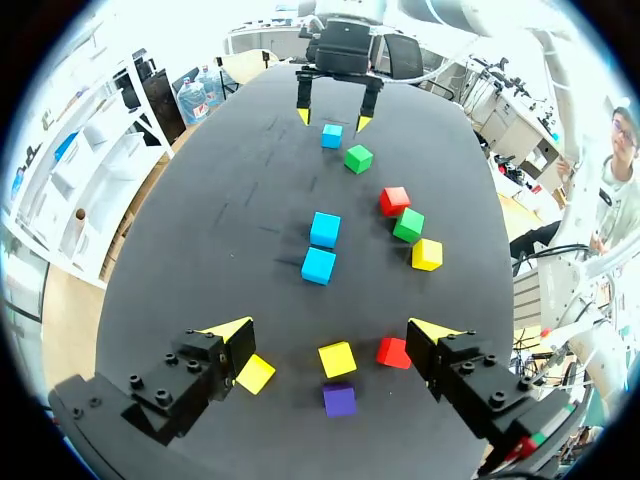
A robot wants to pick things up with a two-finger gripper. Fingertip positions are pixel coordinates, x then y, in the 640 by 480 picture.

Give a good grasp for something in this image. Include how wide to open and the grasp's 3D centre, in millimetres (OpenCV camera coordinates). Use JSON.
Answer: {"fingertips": [[316, 138], [346, 142]], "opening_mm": 52, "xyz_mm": [3, -183, 337]}

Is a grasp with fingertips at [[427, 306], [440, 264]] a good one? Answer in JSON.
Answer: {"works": false, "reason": "slips"}

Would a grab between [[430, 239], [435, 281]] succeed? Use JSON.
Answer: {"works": true}

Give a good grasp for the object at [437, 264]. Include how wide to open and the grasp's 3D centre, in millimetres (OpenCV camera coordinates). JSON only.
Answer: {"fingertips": [[405, 253], [440, 267]], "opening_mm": 56, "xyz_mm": [124, 22, 260]}

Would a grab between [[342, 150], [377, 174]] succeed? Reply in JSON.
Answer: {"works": true}

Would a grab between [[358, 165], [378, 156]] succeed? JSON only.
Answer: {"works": false, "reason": "finger_hits_object"}

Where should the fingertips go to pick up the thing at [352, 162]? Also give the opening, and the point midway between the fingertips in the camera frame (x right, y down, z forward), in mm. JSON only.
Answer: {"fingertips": [[340, 163], [373, 160]], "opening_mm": 58, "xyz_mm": [44, -133, 320]}

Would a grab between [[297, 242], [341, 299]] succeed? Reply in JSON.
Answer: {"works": true}

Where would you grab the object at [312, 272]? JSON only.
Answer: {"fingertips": [[296, 263], [339, 276]]}

